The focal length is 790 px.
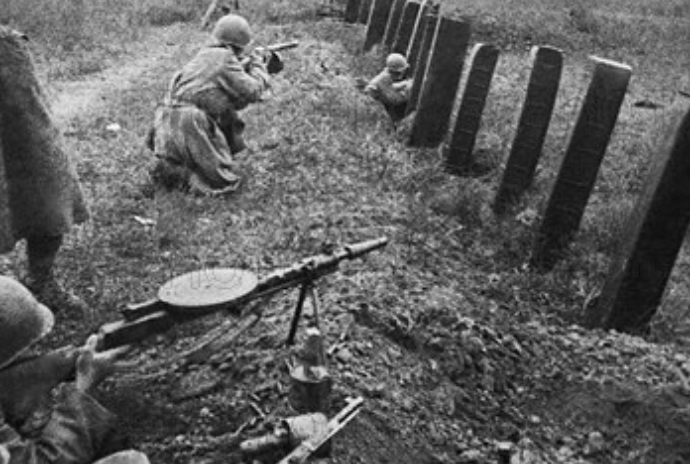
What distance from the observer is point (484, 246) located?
18.6 feet

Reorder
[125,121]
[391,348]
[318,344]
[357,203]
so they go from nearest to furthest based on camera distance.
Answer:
[318,344] < [391,348] < [357,203] < [125,121]

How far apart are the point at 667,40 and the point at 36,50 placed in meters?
11.9

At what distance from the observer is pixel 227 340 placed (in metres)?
3.89

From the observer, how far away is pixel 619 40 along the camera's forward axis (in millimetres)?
14954

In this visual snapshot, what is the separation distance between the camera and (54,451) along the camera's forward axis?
2919mm

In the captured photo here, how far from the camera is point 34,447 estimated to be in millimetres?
2884

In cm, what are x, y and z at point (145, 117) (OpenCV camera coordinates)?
(-249, -143, 970)

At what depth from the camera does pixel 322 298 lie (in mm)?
4355

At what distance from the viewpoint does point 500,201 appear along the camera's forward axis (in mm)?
6208

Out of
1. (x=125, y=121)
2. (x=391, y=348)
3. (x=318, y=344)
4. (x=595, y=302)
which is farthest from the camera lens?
(x=125, y=121)

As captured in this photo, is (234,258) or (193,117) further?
(193,117)

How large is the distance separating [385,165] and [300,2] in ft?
54.1

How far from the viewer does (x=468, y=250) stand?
560 centimetres

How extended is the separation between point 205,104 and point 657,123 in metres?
5.54

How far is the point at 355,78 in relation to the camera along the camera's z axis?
1154 centimetres

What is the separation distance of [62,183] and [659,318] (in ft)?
11.7

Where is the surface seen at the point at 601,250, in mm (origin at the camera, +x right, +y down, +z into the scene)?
(1823, 126, 5698)

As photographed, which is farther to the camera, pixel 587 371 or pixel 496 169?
pixel 496 169

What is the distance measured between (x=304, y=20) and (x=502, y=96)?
9.54 metres

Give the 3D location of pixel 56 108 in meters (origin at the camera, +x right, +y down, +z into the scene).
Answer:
(-3.87, -1.66, 10.36)

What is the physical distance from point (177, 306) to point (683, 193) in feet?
8.71
